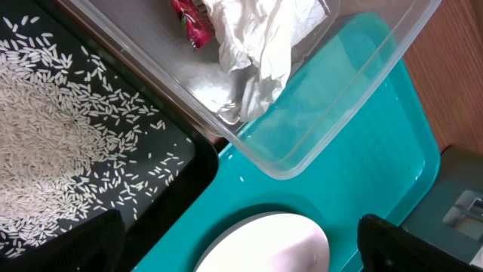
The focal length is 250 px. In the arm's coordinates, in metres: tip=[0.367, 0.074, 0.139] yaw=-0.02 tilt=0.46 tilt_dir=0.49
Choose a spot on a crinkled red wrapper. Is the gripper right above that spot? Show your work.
Crinkled red wrapper: at (195, 23)
Where the gripper would land: (176, 138)
Offset right in the picture ≈ 0.008 m
Offset up in the picture ≈ 0.090 m
Picture right, in the arm's axes = (cos(yaw), sin(yaw)) = (cos(-0.02), sin(-0.02)) = (1.000, -0.020)
Picture up, in the arm's axes = (-sin(yaw), cos(yaw)) = (0.020, 1.000)
Move = offset right × picture right + offset up × picture up = 0.008 × (1.000, -0.020) + 0.090 × (0.020, 1.000) = (0.010, 0.090) m
New position = tip + move = (0.367, 0.074) + (0.010, 0.090) = (0.377, 0.164) m
Length of the move = √(0.010² + 0.090²) = 0.091 m
Lined up (within 0.02 m)? 0.091 ≥ 0.02, so no
